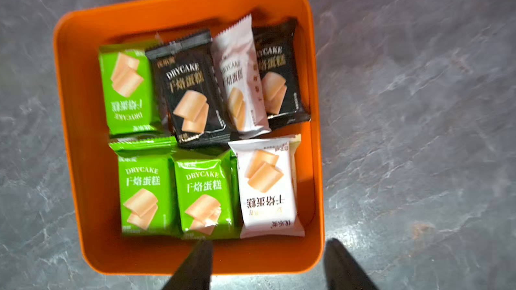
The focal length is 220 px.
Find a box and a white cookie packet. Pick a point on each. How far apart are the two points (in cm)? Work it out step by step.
Box: at (177, 14), depth ≈ 17.2 cm
White cookie packet: at (266, 158), depth ≈ 17.9 cm
Difference in the image plane ≈ 12.8 cm
Depth difference = 17.9 - 17.2 = 0.7 cm
Distance = √(difference in the image plane² + depth difference²) = √(12.8² + 0.7²) = 12.8 cm
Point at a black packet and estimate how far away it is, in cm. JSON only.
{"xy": [182, 63], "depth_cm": 17.3}
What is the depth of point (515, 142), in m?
0.19
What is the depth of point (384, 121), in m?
0.20
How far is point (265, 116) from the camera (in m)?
0.18
